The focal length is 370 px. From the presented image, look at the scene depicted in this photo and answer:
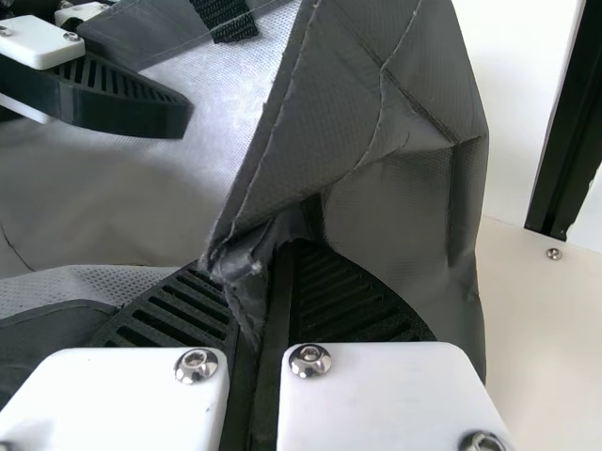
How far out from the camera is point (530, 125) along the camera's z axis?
30.6 cm

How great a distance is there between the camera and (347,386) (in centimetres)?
6.3

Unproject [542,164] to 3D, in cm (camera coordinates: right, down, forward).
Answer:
(21.5, -5.4, 32.6)

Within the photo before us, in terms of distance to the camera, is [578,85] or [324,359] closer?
[324,359]

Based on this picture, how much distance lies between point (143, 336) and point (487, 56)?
31.4cm

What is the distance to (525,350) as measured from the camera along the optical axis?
33.2cm

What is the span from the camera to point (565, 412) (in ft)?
0.978

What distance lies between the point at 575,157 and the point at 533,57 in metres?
0.095

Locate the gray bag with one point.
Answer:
[404, 179]

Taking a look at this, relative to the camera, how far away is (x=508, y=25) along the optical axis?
258mm

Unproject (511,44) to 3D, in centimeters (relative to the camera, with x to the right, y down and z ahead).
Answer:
(15.3, -13.2, 26.7)

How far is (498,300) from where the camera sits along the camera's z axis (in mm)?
365

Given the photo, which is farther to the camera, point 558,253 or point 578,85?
point 558,253

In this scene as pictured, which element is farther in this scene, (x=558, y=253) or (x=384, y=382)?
(x=558, y=253)

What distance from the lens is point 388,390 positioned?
0.205 ft

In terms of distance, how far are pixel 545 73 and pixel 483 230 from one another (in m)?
0.190

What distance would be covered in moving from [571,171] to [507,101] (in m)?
0.084

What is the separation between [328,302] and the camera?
89mm
